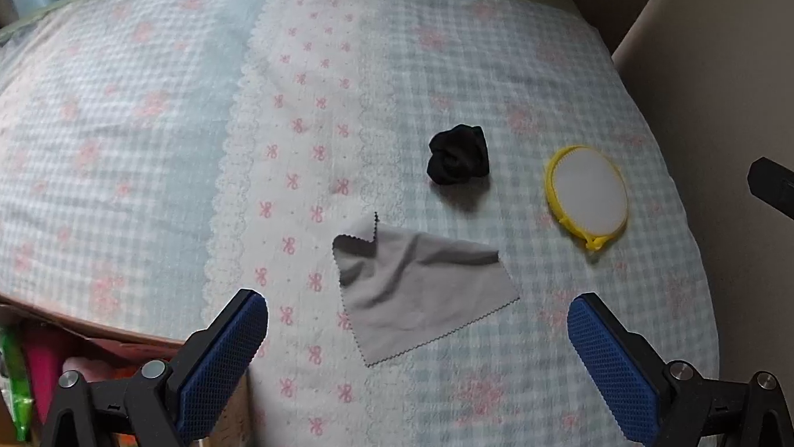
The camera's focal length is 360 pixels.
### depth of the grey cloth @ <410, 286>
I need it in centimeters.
31.2 cm.

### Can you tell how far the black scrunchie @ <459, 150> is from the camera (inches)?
About 13.6 in from the camera.

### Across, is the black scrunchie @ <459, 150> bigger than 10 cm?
no

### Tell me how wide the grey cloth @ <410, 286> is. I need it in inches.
5.5 in, roughly.

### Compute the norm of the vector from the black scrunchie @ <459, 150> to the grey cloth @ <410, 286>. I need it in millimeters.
It comes to 137 mm.

